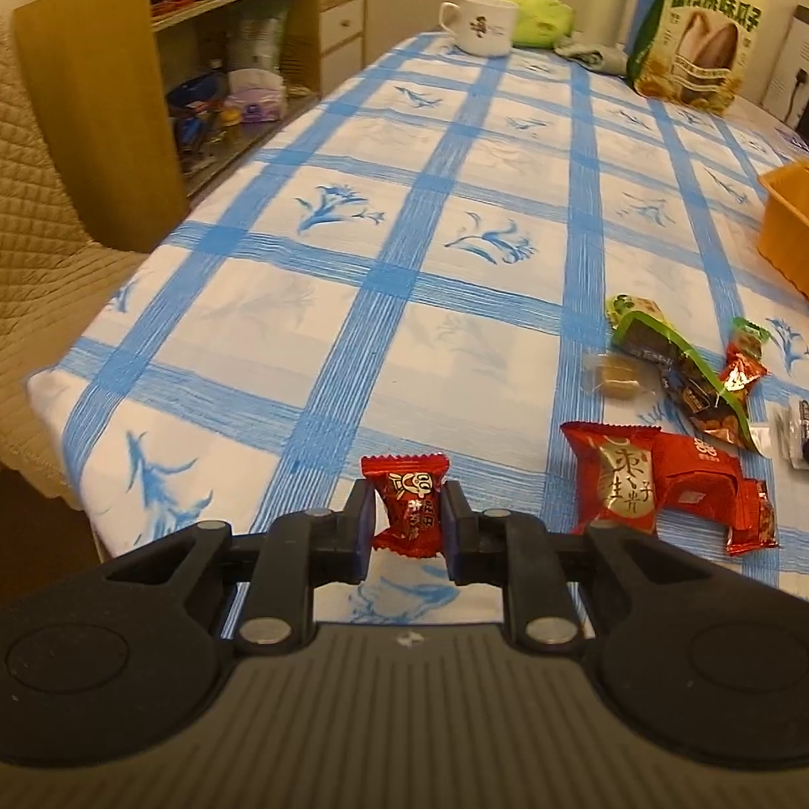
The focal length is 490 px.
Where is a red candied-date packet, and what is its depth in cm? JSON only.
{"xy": [405, 482], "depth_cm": 14.8}
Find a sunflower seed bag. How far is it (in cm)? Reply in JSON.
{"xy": [696, 38], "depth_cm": 47.5}
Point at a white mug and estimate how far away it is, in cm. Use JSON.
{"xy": [481, 27], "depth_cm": 53.2}
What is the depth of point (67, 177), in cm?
82.5
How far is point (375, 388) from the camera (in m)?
0.239
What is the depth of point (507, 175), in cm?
36.9
